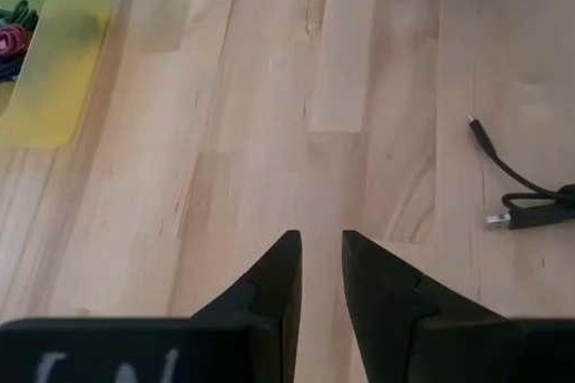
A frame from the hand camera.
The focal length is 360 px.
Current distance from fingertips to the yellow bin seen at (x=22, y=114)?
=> Approximately 31.1 centimetres.
